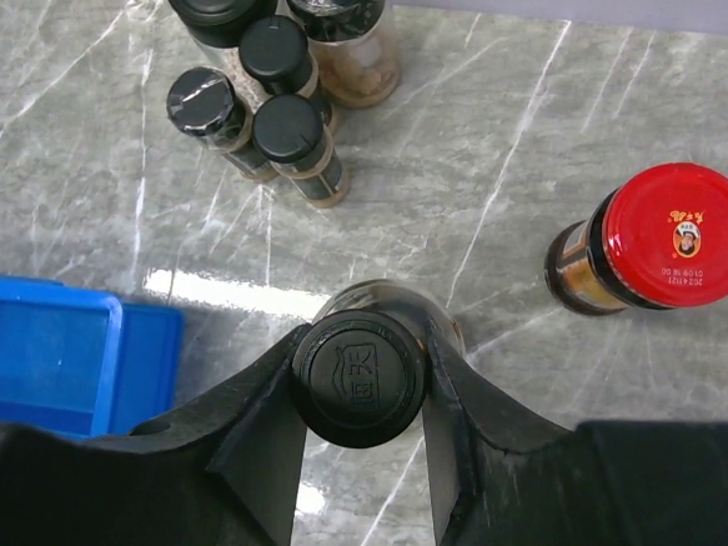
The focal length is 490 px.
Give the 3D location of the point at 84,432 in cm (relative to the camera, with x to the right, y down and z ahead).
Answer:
(-20.3, 11.6, 36.0)

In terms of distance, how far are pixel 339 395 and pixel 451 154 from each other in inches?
11.41

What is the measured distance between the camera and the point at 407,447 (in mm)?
347

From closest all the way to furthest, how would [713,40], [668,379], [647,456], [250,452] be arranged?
[647,456] → [250,452] → [668,379] → [713,40]

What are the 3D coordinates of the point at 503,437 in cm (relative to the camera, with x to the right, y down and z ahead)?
(2.0, 2.3, 6.8)

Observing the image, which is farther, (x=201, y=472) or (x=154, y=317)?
(x=154, y=317)

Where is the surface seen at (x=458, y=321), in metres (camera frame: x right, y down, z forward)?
(0.069, 0.035, 0.353)

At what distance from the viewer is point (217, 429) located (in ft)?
0.245

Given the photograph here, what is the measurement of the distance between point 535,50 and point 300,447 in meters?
0.355

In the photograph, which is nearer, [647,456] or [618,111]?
[647,456]

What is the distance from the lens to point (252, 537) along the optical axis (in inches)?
3.41

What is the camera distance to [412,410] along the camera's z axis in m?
0.114

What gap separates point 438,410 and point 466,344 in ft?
0.822

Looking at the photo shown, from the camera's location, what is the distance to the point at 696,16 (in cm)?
34.1

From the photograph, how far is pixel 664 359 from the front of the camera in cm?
33.1

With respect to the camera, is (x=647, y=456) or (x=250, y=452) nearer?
(x=647, y=456)

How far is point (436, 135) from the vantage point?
14.66 inches

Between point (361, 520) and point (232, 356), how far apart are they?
0.150 metres

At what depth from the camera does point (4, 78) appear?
0.429 metres

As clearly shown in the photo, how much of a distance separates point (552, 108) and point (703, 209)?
17.9 cm

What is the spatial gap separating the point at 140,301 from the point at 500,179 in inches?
11.45

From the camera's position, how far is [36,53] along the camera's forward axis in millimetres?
428

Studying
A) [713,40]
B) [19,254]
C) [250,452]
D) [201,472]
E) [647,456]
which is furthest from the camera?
[19,254]
